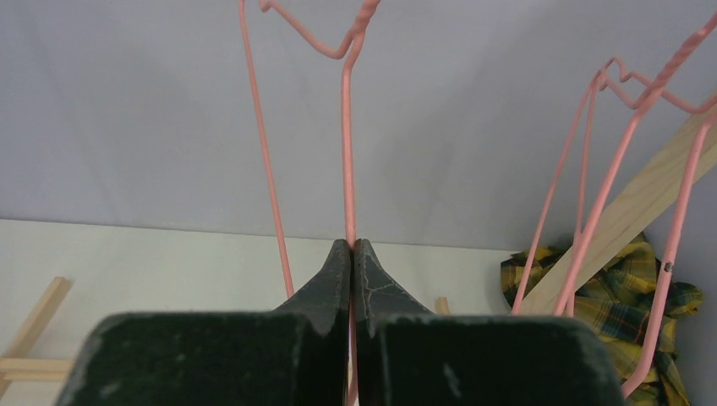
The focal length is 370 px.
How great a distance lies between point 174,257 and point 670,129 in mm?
795

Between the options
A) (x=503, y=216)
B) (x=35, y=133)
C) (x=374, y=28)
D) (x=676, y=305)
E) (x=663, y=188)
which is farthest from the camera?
(x=503, y=216)

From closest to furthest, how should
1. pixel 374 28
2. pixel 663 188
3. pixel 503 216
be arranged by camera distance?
pixel 663 188 → pixel 374 28 → pixel 503 216

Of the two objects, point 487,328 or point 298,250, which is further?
point 298,250

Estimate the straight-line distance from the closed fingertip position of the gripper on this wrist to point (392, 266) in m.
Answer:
0.52

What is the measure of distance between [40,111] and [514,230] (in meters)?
0.77

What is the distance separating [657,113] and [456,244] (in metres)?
0.36

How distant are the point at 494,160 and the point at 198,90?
435 millimetres

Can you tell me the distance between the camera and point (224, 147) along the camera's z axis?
0.54 metres

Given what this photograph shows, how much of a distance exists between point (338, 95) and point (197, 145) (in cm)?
22.2

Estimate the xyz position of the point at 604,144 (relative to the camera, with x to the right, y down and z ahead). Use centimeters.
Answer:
(37.3, -9.1, 54.6)

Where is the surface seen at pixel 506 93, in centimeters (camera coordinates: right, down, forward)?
(20.0, -14.8, 48.5)

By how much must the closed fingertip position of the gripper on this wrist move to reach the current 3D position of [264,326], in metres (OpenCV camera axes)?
(-0.007, -0.005, -0.115)

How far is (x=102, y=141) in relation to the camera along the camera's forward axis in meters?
0.53

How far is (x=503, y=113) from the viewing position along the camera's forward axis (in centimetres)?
50.7

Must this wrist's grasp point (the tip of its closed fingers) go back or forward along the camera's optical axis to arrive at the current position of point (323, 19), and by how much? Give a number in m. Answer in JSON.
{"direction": "forward", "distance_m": 0.266}

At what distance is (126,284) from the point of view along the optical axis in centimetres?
57.2

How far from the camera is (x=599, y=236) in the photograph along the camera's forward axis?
272mm

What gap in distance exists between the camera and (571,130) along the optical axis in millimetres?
525

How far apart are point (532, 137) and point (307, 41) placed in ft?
1.14

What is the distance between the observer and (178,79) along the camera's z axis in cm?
46.2

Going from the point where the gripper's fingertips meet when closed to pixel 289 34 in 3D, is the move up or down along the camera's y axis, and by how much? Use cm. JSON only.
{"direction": "up", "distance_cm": 21.6}

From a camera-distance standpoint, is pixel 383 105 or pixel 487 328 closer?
pixel 487 328

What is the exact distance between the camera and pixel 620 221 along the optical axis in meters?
0.26

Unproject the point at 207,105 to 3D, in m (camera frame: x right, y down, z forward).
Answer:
(-0.200, -0.133, 0.488)

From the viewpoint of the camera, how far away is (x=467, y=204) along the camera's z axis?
0.63 meters
